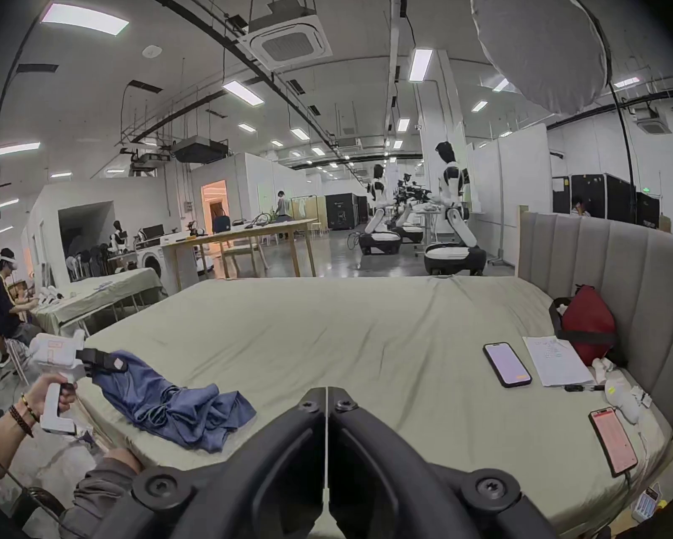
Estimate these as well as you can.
depth at the point at (430, 293) ... 0.96 metres
depth at the point at (262, 178) ... 7.54 metres
depth at the point at (200, 319) ... 0.87 metres
depth at the point at (523, 182) ... 2.19 metres
